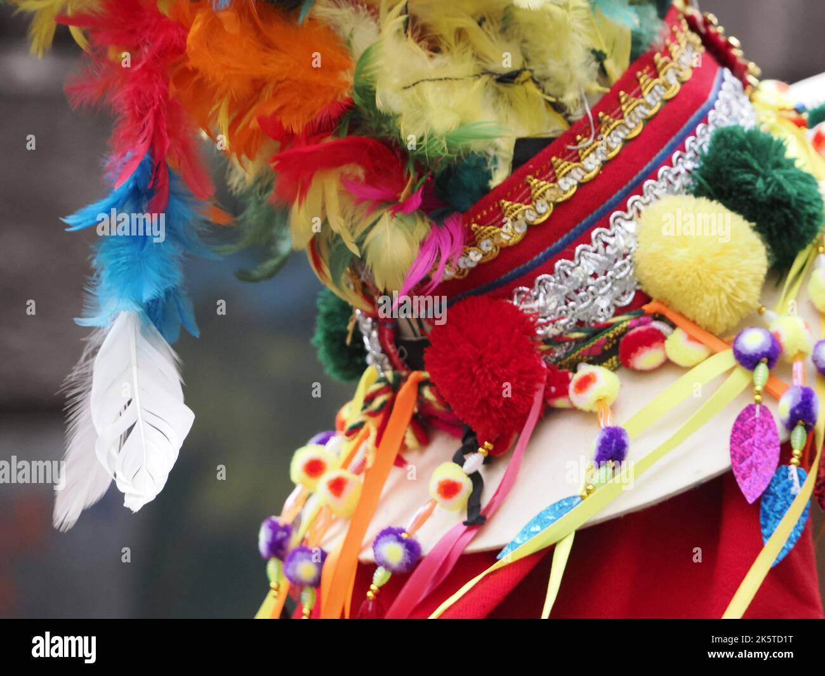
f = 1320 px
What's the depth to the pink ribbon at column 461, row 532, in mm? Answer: 574 millimeters.
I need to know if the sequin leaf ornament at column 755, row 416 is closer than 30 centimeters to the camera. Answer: No.
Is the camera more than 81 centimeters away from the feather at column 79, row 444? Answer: No.
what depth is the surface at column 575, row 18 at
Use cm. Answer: 57.7 centimeters.
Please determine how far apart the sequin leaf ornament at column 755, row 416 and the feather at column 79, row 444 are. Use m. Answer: 0.293 meters.
